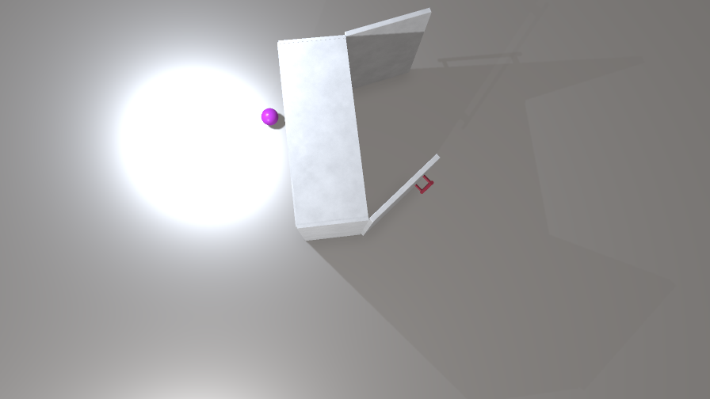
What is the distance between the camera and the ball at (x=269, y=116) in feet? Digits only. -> 5.1
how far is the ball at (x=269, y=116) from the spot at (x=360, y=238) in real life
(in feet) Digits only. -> 1.6
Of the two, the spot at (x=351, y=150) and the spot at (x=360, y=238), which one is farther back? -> spot at (x=360, y=238)
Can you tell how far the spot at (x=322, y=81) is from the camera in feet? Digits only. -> 4.0
